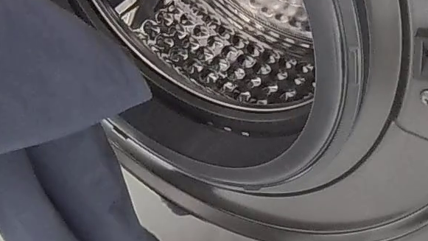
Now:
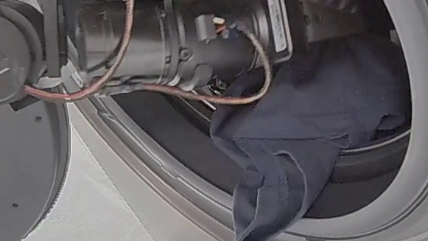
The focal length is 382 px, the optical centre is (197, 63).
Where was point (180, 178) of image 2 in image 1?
[130, 139]
